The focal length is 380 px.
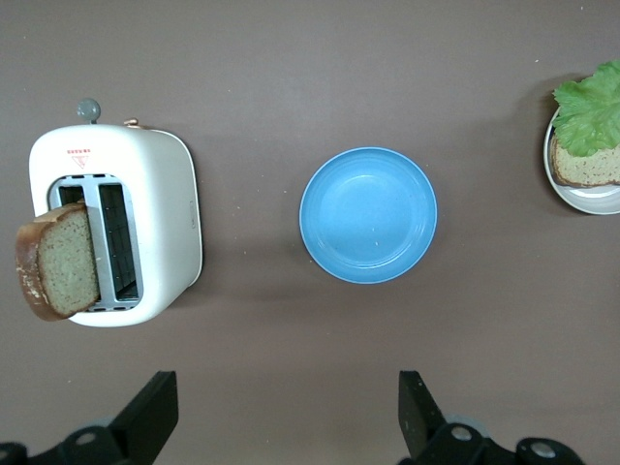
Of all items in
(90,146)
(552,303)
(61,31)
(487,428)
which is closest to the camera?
(90,146)

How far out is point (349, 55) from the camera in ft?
1.698

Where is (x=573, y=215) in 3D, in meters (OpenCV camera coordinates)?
(0.399, -0.032, 0.570)

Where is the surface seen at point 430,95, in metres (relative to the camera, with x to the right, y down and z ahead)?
(0.167, -0.200, 0.530)

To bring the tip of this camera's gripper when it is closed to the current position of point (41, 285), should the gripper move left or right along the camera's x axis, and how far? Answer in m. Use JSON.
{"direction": "left", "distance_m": 0.234}

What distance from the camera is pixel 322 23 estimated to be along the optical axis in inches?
20.03

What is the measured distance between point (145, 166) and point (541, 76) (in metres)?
0.540

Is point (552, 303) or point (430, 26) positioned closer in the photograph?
point (430, 26)

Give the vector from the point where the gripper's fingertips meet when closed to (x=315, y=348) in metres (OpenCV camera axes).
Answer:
(0.014, 0.118, 0.440)

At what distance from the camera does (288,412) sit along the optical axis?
62.7 centimetres

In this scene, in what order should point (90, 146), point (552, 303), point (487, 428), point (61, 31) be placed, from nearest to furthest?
point (90, 146)
point (61, 31)
point (552, 303)
point (487, 428)

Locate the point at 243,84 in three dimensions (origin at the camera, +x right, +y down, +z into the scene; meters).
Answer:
(-0.097, -0.212, 0.522)

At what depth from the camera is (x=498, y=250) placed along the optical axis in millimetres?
578

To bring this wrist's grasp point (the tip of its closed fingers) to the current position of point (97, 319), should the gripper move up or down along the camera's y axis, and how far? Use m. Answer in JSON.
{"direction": "down", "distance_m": 0.029}

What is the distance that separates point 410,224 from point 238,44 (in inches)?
13.82

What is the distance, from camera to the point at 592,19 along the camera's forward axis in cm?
51.5

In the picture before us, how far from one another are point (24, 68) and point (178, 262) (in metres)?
0.355

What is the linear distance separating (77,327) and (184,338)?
0.169m

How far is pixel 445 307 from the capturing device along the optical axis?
595 millimetres

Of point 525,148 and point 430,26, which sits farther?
point 525,148

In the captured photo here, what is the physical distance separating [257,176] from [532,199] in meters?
0.414

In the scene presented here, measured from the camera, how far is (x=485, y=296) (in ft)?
1.945

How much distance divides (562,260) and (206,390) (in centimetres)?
60.7

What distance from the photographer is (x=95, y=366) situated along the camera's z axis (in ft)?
1.979

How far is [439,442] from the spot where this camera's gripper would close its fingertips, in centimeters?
7.8

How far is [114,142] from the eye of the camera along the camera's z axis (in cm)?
38.3
